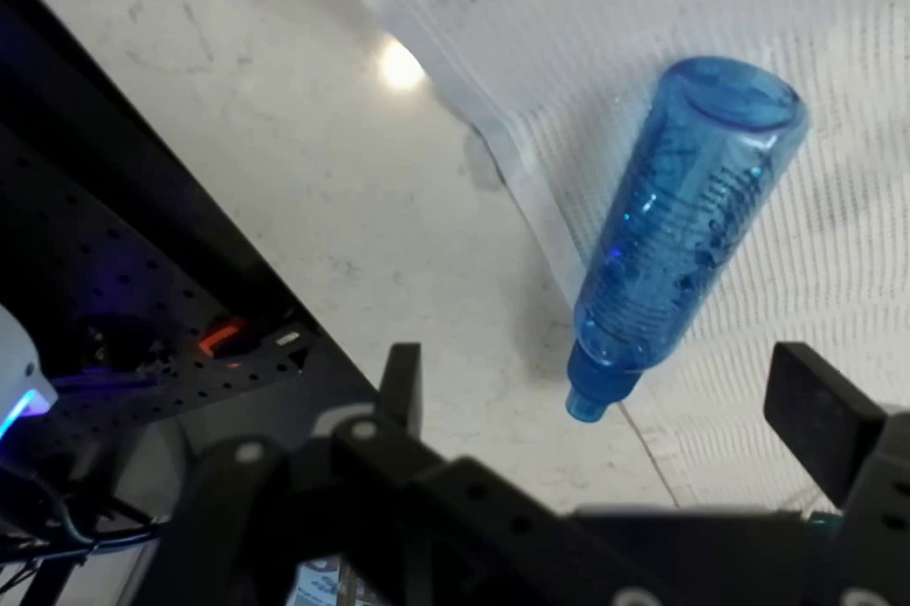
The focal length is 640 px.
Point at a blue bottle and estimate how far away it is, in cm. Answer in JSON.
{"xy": [721, 135], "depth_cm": 13.6}
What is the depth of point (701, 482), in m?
0.28
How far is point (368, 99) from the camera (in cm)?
16.0
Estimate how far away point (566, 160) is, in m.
0.17
